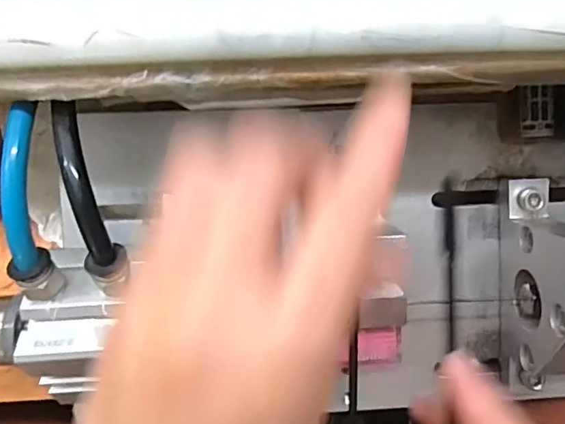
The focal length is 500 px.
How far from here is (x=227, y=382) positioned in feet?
0.342

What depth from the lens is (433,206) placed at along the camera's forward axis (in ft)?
0.829

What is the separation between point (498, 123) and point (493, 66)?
0.289ft

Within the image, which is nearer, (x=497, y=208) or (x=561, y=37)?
(x=561, y=37)

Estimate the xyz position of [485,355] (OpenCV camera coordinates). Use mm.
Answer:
(107, 74, 260)

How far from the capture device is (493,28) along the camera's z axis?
0.509 feet

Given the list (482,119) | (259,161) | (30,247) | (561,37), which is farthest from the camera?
(482,119)

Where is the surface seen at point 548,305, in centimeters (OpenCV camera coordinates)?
(11.4, 4.0, 20.8)

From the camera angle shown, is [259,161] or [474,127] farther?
[474,127]

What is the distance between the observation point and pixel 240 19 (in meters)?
0.161

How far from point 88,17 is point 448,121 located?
0.170 m

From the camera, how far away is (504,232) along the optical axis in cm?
25.2

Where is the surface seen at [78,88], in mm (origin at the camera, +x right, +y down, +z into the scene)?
(-68, -42, 174)

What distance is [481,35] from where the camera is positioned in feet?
0.512

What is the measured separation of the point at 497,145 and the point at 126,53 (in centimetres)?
18.1

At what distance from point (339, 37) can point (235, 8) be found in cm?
3.5

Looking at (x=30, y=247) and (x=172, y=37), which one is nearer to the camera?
(x=172, y=37)

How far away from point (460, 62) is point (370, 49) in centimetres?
3.3

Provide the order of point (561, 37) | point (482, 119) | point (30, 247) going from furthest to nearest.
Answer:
point (482, 119)
point (30, 247)
point (561, 37)

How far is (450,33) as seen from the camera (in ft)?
0.512

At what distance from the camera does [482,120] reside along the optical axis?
246mm

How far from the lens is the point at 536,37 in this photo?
155 mm

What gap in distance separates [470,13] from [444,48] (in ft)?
0.045
